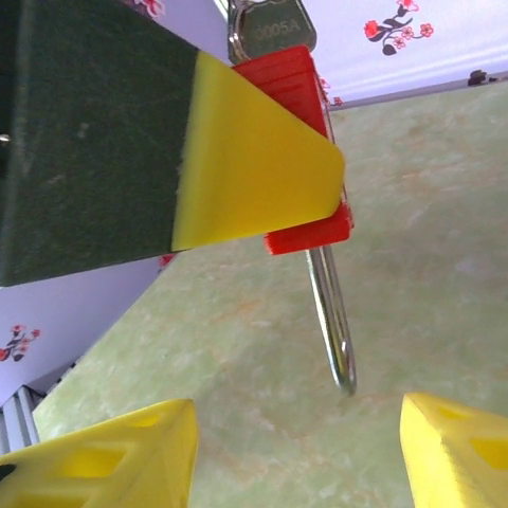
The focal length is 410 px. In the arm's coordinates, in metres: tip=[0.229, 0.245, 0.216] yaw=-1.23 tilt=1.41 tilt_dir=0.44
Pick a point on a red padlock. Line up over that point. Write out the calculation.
Red padlock: at (290, 87)
Spot straight below the gripper: below the picture
Offset right in the picture ≈ 0.031 m
Offset up in the picture ≈ 0.044 m
Picture right, in the arm's axes = (cos(yaw), sin(yaw)) = (cos(-1.23), sin(-1.23)) = (0.334, -0.942)
Picture up, in the arm's axes = (-sin(yaw), cos(yaw)) = (0.942, 0.334)
Move = offset right × picture right + offset up × picture up = 0.031 × (0.334, -0.942) + 0.044 × (0.942, 0.334) = (0.052, -0.015) m
New position = tip + move = (0.229, 0.245) + (0.052, -0.015) = (0.281, 0.230) m
Distance to move = √(0.052² + (-0.015)²) = 0.054 m
Already lined up (within 0.02 m)? 0.054 ≥ 0.02, so no
